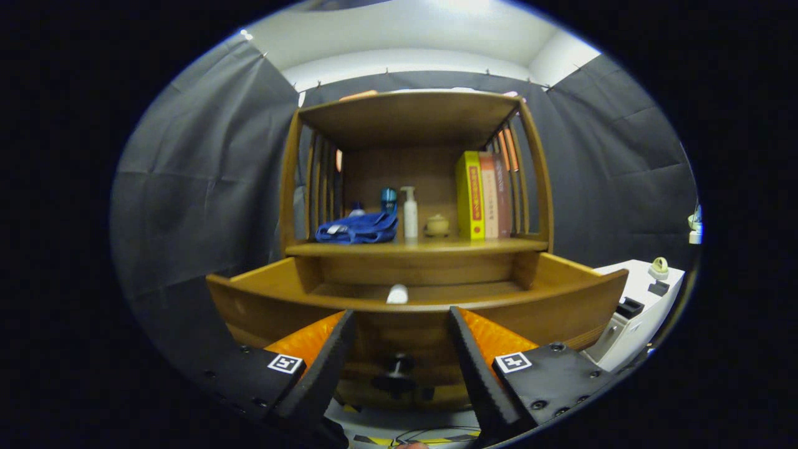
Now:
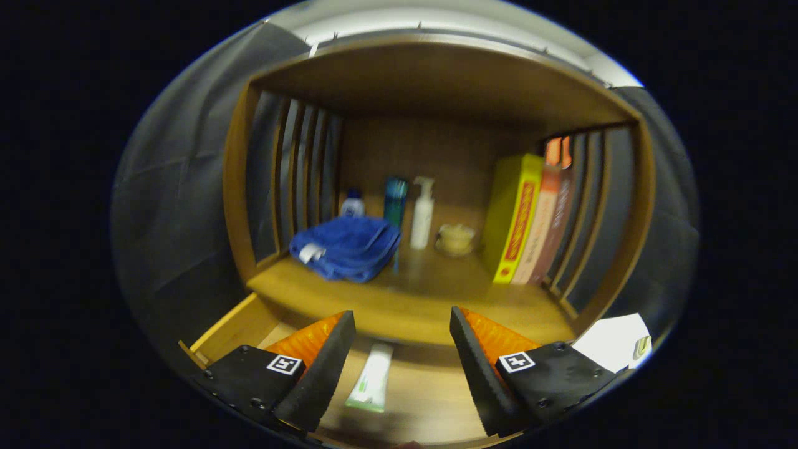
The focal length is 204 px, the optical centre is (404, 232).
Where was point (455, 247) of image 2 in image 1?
[438, 228]
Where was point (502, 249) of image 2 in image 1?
[469, 213]
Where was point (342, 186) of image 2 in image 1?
[347, 203]
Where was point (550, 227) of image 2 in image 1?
[498, 192]
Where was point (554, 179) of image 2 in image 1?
[489, 160]
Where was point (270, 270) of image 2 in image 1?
[304, 245]
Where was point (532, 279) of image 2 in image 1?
[501, 232]
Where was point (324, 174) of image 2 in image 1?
[335, 190]
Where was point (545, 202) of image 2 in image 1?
[487, 176]
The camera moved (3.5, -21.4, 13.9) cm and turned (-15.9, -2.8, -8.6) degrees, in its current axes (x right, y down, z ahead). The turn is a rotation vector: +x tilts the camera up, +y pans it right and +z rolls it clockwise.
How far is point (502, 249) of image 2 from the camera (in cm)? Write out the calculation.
Match in image 1: (469, 213)
Lens distortion: too large to triangulate
Depth by eye ≈ 36.7 cm
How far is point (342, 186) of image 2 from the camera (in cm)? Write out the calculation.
Match in image 1: (347, 203)
Lens distortion: too large to triangulate
Depth by eye ≈ 56.0 cm
